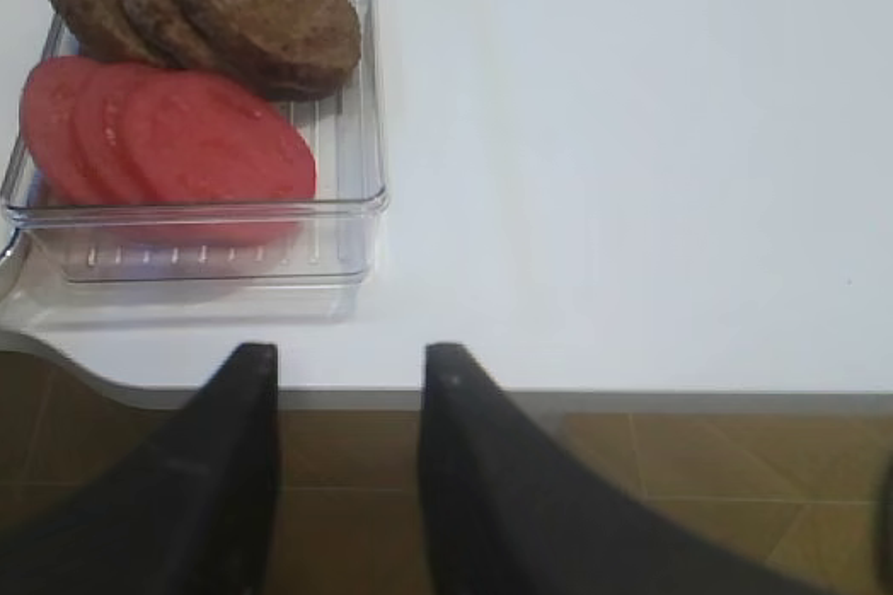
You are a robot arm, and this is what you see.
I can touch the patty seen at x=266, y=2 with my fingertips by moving 3.5 cm left, 2.8 cm up and 27.4 cm forward.
